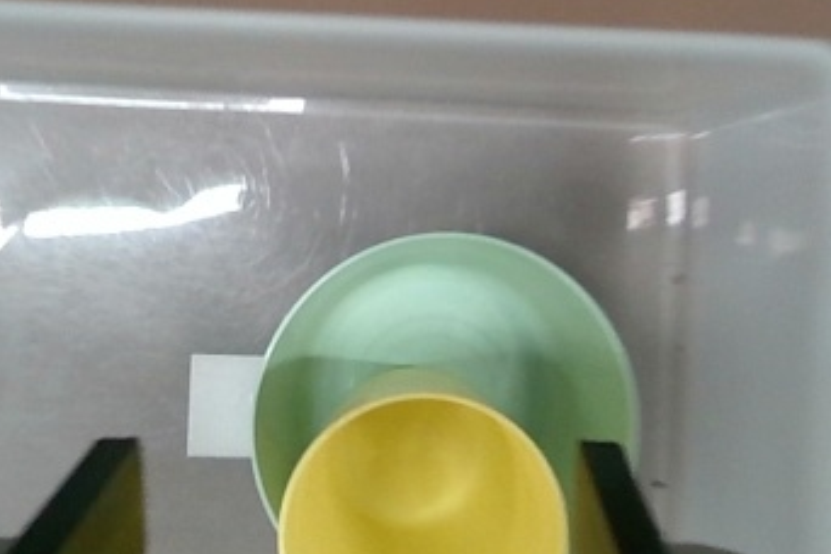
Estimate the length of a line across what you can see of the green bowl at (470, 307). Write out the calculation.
Actual span ≈ 12.3 cm
Edge pixels: (260, 381), (626, 357)
Span in the image = sqrt((626 - 260)^2 + (381 - 357)^2) = 367 px
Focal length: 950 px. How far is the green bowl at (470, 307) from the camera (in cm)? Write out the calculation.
Depth = focal length * actual span / span in the image = 950 * 12.3 / 367 = 31.8 cm
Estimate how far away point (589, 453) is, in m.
0.15
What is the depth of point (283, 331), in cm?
31.8
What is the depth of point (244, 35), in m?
0.25
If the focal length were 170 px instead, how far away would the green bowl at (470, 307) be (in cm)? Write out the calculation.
Depth = focal length * actual span / span in the image = 170 * 12.3 / 367 = 5.7 cm
